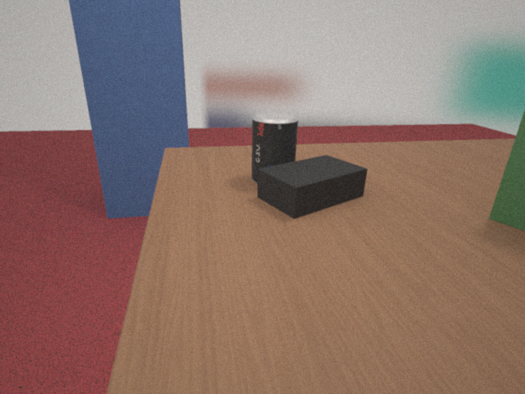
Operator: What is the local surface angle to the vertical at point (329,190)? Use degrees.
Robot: About 0 degrees
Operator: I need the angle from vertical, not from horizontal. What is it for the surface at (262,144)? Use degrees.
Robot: About 0 degrees
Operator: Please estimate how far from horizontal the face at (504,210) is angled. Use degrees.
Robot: About 90 degrees
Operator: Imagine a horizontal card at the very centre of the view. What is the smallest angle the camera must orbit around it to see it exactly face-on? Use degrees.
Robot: About 66 degrees
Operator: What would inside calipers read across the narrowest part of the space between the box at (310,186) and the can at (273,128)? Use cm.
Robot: About 1.0 centimeters
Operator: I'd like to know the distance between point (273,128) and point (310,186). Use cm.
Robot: About 12.0 centimeters
